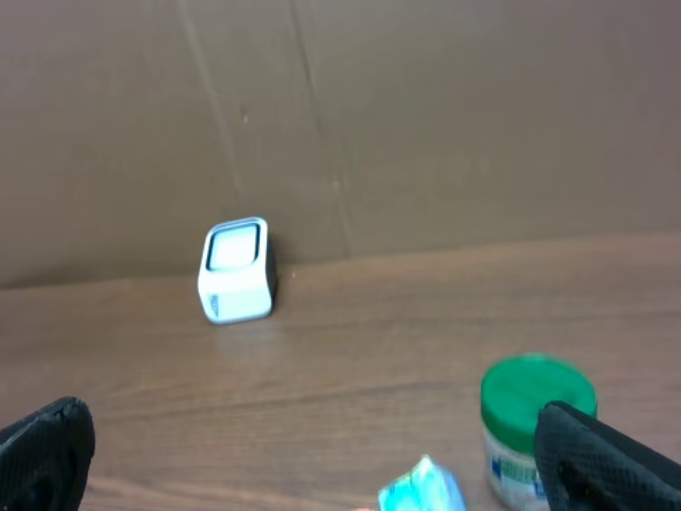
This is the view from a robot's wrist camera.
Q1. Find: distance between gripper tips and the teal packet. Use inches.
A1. 9 in

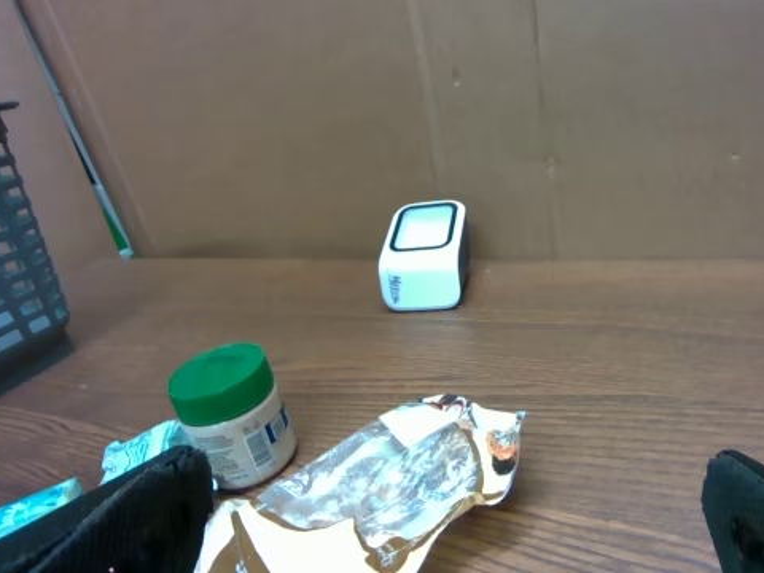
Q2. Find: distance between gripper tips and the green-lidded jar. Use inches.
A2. 11 in

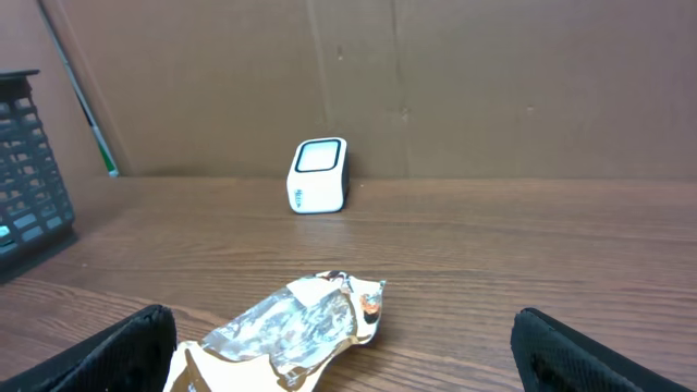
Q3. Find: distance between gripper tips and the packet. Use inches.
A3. 9 in

